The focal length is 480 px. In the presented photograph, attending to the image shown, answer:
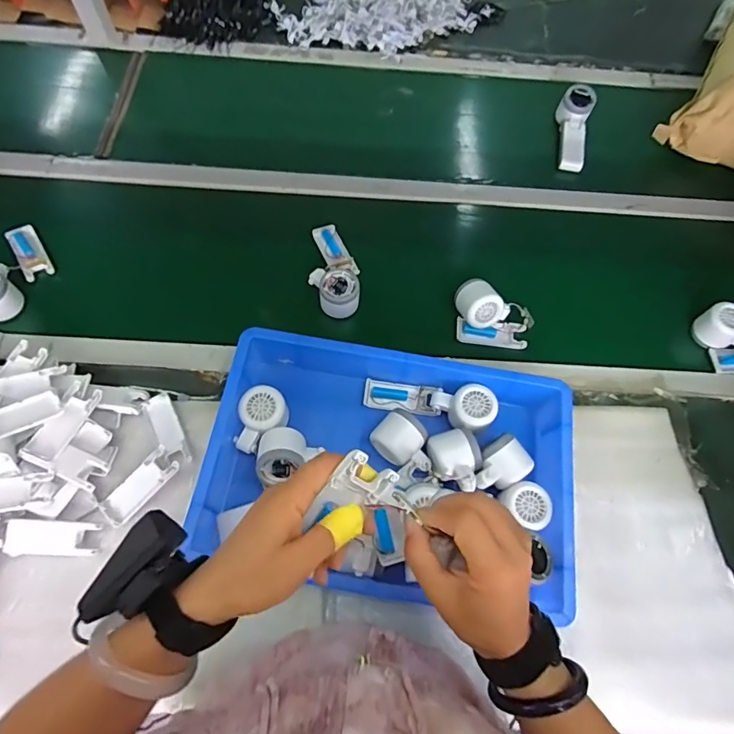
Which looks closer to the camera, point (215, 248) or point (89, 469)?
point (89, 469)

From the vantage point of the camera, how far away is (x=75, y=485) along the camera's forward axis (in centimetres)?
57.5

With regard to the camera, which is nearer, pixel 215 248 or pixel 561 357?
pixel 561 357

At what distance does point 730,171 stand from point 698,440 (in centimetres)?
53.1

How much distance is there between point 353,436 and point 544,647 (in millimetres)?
362

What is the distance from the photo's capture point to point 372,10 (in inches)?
37.80

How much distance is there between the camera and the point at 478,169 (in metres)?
0.906

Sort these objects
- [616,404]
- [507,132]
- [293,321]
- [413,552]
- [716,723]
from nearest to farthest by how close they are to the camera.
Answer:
[413,552]
[716,723]
[616,404]
[293,321]
[507,132]

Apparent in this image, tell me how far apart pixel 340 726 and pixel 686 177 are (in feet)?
3.357

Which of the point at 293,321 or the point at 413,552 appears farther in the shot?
the point at 293,321

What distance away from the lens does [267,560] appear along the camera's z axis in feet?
0.979

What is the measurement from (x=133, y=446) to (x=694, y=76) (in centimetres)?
123.1

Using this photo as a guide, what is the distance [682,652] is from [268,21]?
4.192ft

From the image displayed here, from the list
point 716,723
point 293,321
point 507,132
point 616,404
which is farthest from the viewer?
point 507,132

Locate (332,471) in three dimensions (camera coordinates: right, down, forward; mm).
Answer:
(-24, 73, 332)

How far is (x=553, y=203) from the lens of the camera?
2.651ft

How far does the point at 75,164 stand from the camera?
0.823 metres

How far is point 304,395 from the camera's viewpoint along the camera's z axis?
2.167ft

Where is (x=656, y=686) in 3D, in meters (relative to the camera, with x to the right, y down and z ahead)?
(0.337, 0.371, 0.553)

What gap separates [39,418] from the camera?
0.585 meters

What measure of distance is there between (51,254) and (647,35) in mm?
1350

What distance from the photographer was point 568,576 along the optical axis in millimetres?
523

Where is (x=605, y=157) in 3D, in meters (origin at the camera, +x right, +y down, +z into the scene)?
(0.431, -0.378, 0.866)
